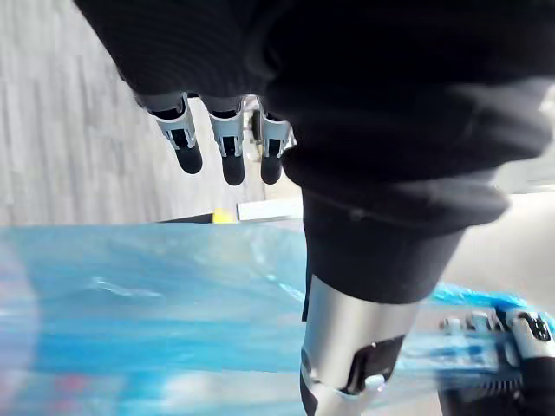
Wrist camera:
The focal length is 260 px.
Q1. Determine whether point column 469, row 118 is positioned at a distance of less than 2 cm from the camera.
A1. nope

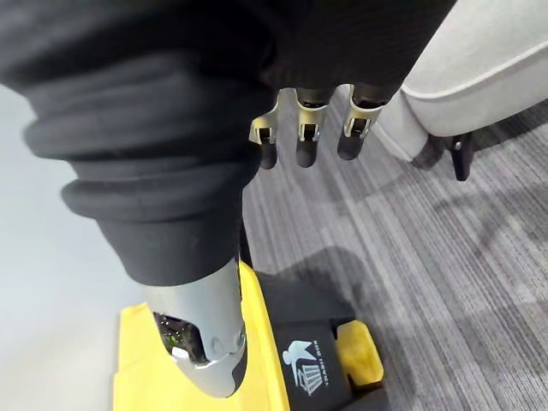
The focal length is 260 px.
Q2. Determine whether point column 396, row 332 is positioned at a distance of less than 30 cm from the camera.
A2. nope

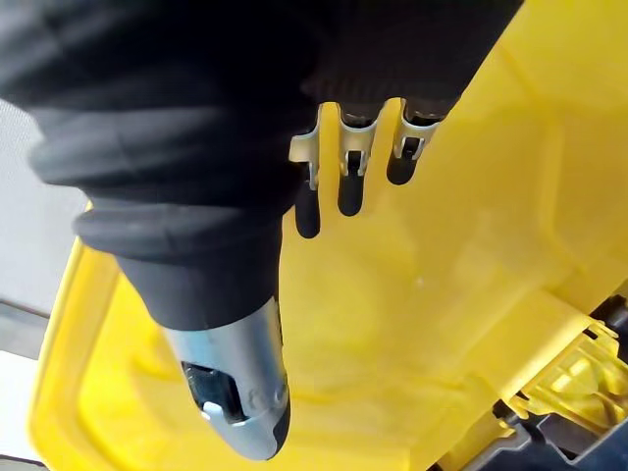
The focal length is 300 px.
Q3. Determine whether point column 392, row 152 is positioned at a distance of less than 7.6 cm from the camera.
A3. nope

